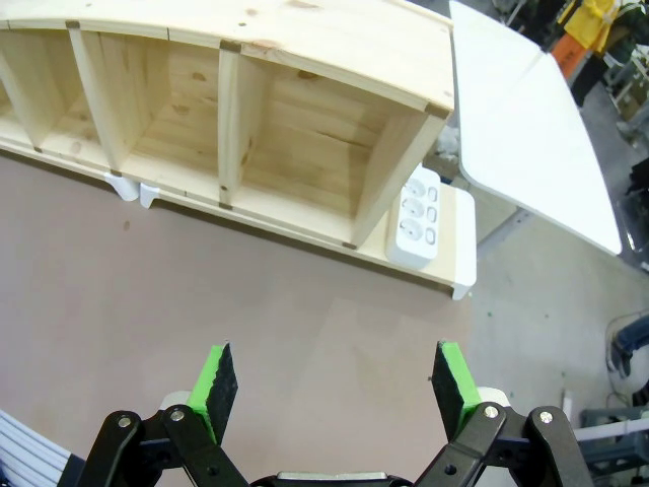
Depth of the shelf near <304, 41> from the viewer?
28.8 cm
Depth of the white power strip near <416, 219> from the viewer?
54.7 cm
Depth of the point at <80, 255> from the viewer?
48.6 cm
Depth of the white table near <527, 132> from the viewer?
95.5 cm
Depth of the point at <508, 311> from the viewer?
176.7 cm
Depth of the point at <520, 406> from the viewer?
153.6 cm
